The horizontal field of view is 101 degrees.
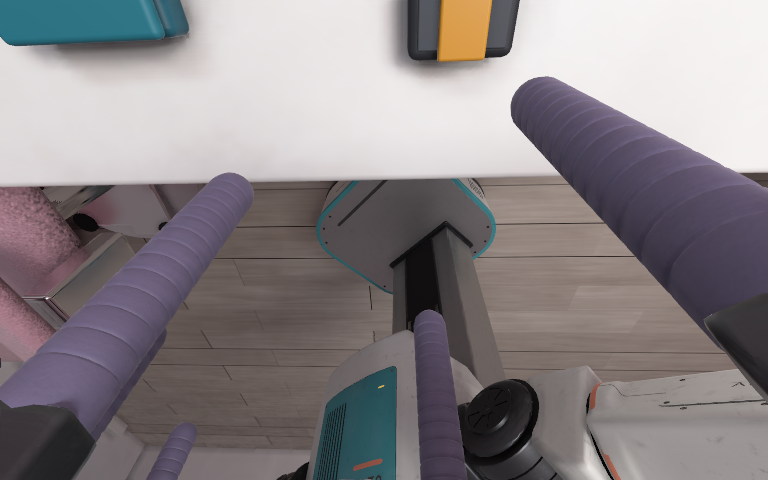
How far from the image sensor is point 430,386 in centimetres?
13.7

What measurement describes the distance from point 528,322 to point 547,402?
1525 mm

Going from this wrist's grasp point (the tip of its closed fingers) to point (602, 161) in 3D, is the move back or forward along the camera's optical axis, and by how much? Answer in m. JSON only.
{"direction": "back", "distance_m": 0.082}

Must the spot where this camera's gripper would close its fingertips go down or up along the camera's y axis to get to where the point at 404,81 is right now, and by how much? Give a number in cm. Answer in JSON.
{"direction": "up", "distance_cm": 14.9}

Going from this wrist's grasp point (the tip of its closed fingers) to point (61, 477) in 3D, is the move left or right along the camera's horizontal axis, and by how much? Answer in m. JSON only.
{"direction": "left", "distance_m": 0.061}

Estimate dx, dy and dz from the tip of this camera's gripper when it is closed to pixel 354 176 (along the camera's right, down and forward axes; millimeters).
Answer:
(-40, -67, 248)

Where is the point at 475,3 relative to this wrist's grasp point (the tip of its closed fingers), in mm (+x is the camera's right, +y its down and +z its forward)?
(66, -172, 107)

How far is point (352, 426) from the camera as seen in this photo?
493 millimetres

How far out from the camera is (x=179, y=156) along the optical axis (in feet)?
1.25

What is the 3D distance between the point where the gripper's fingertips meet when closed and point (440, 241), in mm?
867

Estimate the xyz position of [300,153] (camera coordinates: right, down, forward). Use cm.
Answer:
(-9.7, -10.0, 37.3)

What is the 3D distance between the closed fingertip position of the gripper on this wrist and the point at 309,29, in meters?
0.26

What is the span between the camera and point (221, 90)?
0.33 meters

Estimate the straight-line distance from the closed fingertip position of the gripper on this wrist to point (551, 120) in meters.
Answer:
0.07

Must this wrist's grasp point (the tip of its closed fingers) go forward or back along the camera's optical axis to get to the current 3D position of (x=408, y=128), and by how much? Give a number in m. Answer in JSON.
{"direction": "forward", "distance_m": 0.210}

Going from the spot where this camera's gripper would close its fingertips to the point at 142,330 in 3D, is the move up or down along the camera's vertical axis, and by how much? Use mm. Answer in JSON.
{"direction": "down", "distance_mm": 31}

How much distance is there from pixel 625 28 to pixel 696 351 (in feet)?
7.55

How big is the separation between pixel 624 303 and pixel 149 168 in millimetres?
1941

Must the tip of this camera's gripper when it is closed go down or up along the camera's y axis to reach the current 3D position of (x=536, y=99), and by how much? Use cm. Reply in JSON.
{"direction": "up", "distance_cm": 2.9}

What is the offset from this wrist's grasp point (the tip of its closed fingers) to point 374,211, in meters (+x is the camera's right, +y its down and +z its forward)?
(-0.035, -0.079, 0.868)
